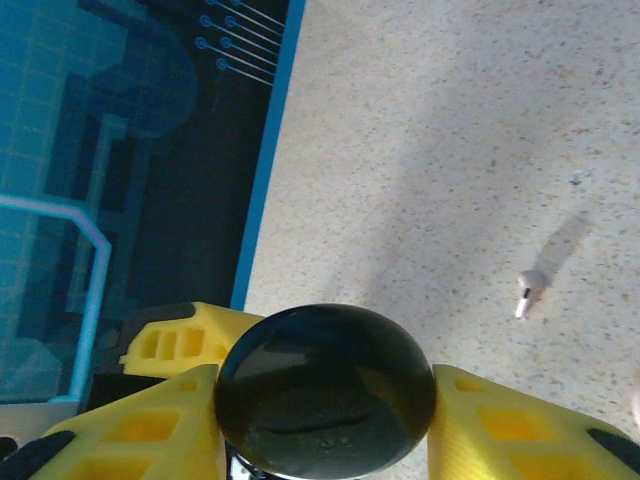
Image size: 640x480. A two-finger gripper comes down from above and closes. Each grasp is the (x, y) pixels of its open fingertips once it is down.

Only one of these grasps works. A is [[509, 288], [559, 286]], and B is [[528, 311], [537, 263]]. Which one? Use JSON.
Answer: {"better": "A", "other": "finger_hits_object"}

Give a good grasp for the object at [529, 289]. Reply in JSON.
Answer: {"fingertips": [[507, 290], [557, 300]]}

